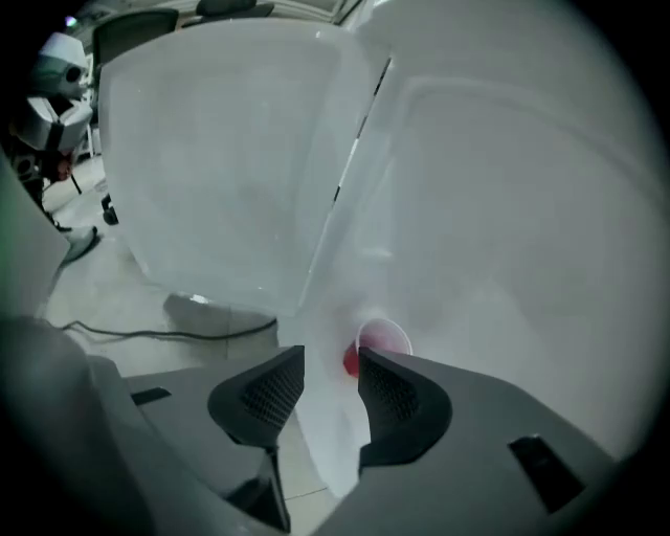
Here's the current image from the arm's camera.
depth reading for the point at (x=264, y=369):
64 mm
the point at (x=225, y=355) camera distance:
220 mm
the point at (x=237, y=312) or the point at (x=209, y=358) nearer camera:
The point at (x=209, y=358)
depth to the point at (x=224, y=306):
271 mm
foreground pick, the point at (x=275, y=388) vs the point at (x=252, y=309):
The point at (x=275, y=388)
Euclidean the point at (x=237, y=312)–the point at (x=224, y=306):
30 mm
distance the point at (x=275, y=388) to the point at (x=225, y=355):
237 mm
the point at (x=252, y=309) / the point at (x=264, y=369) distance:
254 mm
